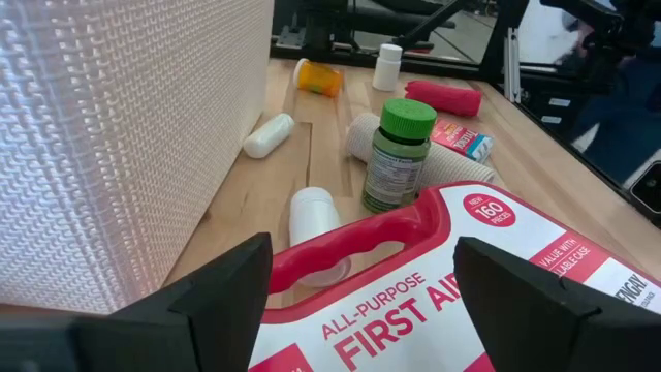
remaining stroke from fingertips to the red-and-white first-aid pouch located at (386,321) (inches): 0.7
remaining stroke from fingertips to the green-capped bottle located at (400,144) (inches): 8.7
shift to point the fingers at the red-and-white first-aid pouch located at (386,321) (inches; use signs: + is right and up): 0.5, -1.8
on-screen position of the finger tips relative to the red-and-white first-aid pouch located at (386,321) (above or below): above
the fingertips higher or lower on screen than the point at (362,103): lower
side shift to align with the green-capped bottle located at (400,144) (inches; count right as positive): 2.1
